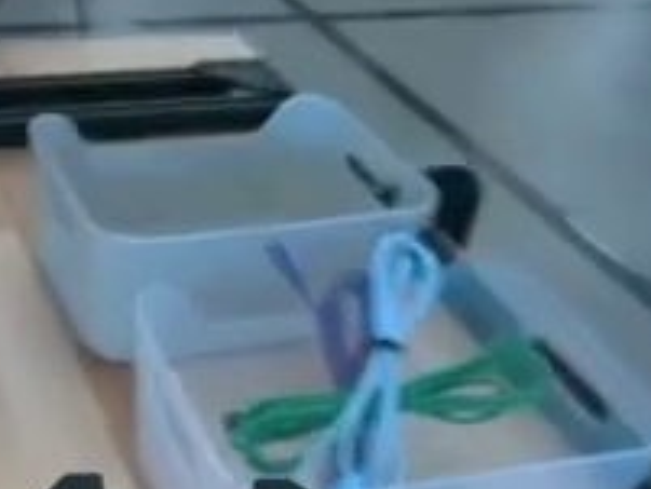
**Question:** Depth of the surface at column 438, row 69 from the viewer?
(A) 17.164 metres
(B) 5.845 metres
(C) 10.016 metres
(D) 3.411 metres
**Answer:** (D) 3.411 metres

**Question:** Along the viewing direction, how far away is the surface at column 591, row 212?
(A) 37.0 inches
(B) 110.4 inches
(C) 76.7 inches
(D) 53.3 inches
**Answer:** (B) 110.4 inches

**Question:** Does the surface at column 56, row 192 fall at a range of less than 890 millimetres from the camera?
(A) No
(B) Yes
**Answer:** (B) Yes

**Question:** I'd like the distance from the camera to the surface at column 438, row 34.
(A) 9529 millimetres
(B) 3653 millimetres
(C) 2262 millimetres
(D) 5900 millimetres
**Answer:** (B) 3653 millimetres

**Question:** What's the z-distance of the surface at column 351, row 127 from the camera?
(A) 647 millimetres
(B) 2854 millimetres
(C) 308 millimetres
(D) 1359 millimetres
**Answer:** (A) 647 millimetres

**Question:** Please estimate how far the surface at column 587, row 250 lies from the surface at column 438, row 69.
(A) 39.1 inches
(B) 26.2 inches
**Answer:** (A) 39.1 inches

